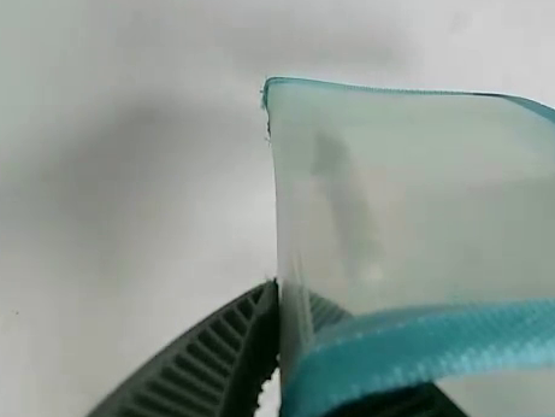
- sensor-to-spot at [167, 154] distance (cm): 34.8
- depth reading for the spot at [236, 197] (cm): 34.5
- depth of the spot at [217, 141] (cm): 35.2
